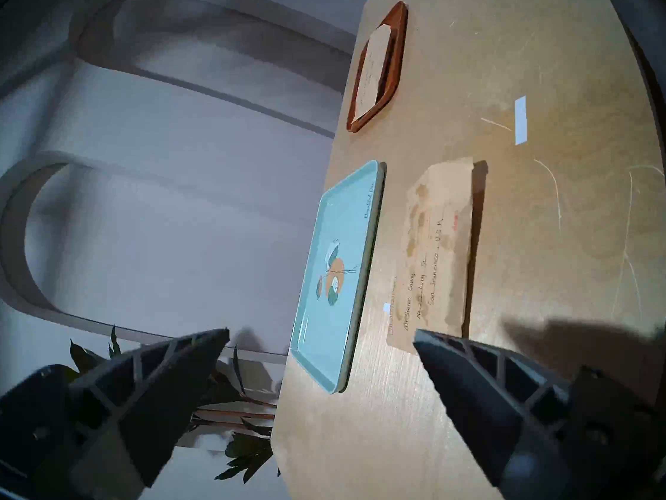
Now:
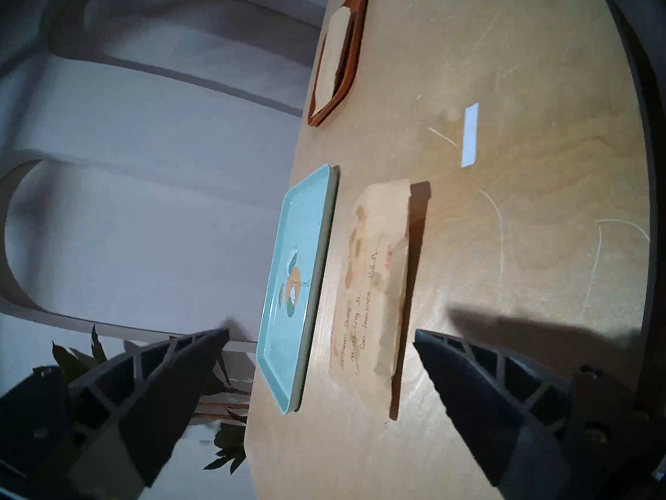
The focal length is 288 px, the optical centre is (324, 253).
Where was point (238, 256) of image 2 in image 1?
[256, 267]
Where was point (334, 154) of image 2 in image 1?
[377, 153]
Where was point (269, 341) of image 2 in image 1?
[304, 332]
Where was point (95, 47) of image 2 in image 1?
[123, 58]
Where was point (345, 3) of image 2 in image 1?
[384, 22]
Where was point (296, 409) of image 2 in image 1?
[341, 390]
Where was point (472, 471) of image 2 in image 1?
hidden
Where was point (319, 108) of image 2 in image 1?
[360, 114]
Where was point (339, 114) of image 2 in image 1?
[381, 119]
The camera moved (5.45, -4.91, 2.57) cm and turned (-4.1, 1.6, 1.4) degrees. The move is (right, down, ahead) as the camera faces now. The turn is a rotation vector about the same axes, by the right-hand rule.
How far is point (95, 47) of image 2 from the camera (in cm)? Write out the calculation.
Match in image 1: (123, 58)
Lens distortion: too large to triangulate
Depth by eye ≈ 131.8 cm
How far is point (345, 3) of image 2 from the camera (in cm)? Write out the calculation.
Match in image 1: (384, 22)
Lens distortion: too large to triangulate
Depth by eye ≈ 48.5 cm
